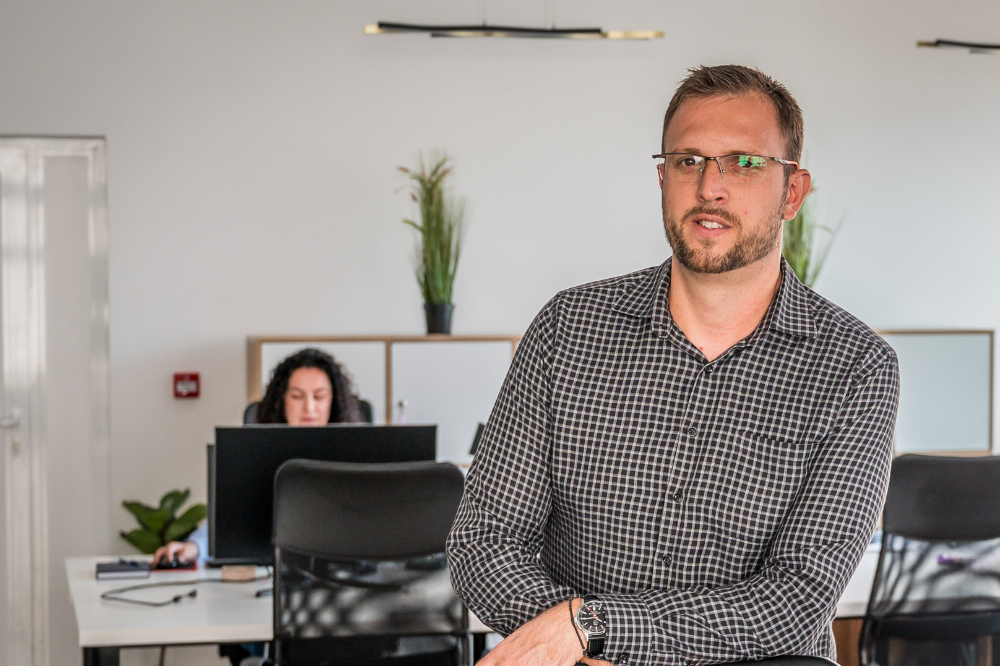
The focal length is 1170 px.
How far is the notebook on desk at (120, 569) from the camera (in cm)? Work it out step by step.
Edges: (95, 570), (151, 567)
Physical span ≈ 17.3 cm
Span in pixels = √((151 - 95)² + (570 - 567)²) = 56 px
Distance from the camera = focal length · physical span / span in pixels = 1170 · 17.3 / 56 = 361.4 cm
